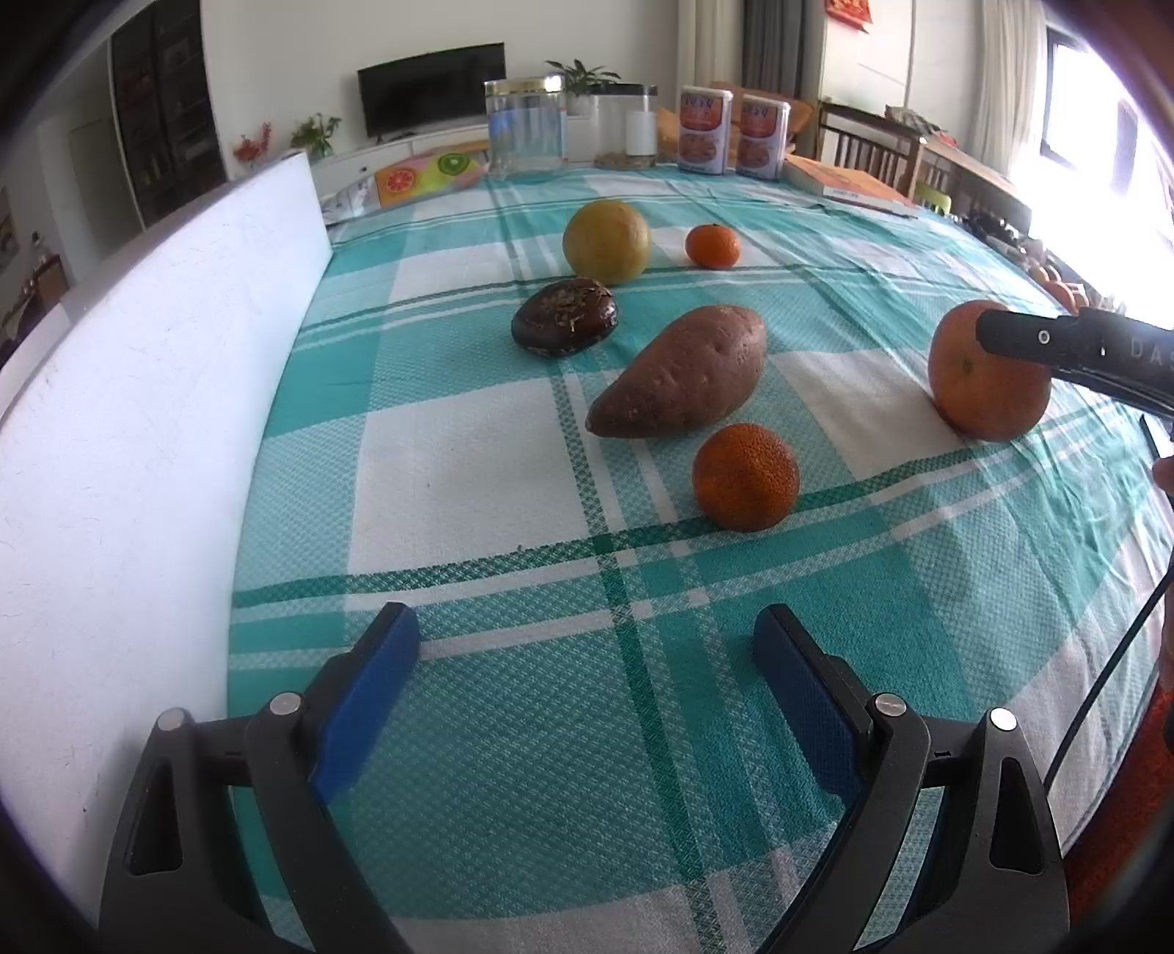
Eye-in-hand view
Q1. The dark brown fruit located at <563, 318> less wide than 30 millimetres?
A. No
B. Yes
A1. A

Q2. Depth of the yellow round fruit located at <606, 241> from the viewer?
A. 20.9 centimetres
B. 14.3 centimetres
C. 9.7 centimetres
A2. A

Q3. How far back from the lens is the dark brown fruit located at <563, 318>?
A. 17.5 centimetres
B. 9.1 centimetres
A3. A

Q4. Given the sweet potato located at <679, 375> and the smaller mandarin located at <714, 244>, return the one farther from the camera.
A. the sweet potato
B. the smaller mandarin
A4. B

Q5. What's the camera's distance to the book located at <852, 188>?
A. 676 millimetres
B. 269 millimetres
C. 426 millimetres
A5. C

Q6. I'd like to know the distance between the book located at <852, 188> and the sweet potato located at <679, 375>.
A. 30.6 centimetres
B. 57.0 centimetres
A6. B

